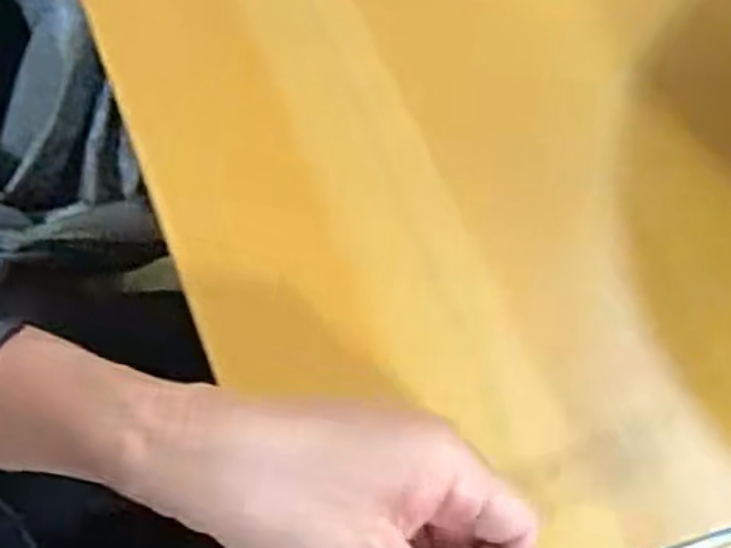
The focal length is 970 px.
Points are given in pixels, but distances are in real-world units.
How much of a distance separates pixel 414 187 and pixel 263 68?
0.275ft

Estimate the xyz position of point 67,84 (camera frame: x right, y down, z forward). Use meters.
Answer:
(-0.170, -0.108, 0.554)

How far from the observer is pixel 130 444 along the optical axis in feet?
0.885

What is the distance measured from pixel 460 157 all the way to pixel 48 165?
0.967ft

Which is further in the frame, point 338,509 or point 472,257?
point 472,257

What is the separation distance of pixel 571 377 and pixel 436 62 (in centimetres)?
14.7

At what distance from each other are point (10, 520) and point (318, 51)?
0.845 feet

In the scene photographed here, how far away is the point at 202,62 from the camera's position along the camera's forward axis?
0.413m

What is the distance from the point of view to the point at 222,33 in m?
0.421

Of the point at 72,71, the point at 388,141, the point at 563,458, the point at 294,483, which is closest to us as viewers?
the point at 294,483

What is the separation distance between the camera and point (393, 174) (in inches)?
15.43

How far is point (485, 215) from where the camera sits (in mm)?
392

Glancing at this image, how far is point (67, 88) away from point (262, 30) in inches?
7.28

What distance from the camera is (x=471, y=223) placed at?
1.279 ft

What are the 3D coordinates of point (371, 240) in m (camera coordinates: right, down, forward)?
(0.002, -0.013, 0.379)

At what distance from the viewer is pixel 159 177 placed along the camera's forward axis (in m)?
0.384

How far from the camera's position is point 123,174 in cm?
58.3

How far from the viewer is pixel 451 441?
28.9cm

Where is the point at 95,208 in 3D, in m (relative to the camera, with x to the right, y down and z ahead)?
(-0.161, -0.039, 0.573)

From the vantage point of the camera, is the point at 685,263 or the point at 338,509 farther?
the point at 685,263

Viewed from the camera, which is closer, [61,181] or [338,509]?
[338,509]

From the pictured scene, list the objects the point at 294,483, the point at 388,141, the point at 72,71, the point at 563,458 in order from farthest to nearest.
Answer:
the point at 72,71 → the point at 388,141 → the point at 563,458 → the point at 294,483

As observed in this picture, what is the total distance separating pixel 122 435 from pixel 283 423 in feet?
0.150
